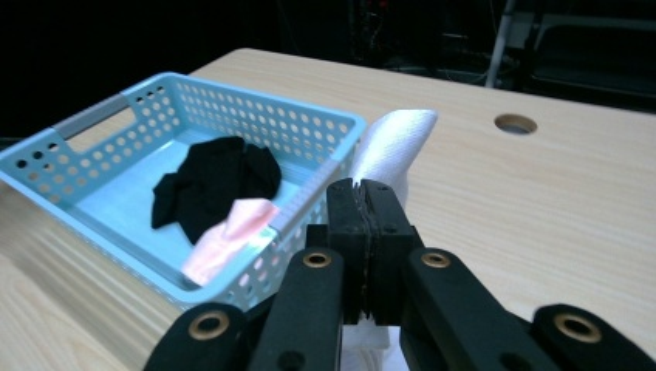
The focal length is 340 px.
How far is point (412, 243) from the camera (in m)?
0.077
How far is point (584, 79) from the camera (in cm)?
89.8
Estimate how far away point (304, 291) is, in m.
0.061
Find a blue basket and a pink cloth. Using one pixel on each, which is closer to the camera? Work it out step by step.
Blue basket: pixel (90, 186), depth ≈ 38.4 cm
Pink cloth: pixel (225, 238), depth ≈ 29.8 cm
Depths: 29.8 < 38.4
Closer: pink cloth
